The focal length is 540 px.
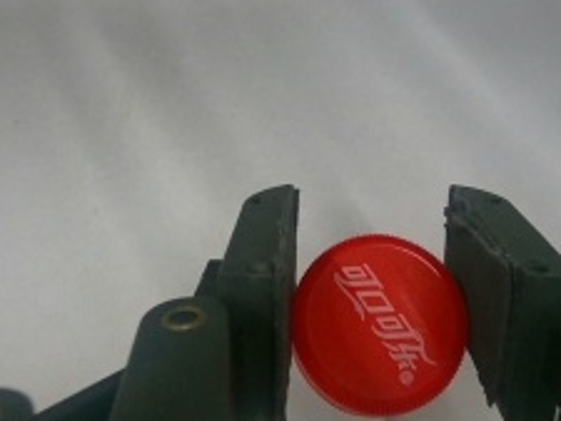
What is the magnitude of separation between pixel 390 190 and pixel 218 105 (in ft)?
0.19

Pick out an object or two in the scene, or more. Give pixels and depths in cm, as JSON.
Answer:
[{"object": "round red cap", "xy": [377, 322], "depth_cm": 8.6}]

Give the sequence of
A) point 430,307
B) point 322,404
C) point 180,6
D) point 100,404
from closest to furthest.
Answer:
point 100,404 < point 430,307 < point 322,404 < point 180,6

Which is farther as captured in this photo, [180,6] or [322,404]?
[180,6]

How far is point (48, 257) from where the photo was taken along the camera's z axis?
153 millimetres

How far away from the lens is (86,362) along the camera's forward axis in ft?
0.46

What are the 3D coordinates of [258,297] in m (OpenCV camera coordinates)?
(-0.003, 0.012, 0.076)

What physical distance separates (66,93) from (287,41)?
0.07 metres

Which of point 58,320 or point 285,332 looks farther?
point 58,320

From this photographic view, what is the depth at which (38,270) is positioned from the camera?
0.15 meters

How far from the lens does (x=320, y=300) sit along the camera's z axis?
0.09 m

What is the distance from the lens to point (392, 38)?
158mm

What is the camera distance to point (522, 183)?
0.14 metres

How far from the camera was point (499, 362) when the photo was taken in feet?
0.25

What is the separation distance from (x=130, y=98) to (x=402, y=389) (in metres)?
0.12

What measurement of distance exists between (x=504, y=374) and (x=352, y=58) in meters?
0.11

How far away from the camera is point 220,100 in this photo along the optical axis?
161 millimetres

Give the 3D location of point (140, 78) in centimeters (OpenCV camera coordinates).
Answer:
(-4.2, -4.1, 16.9)
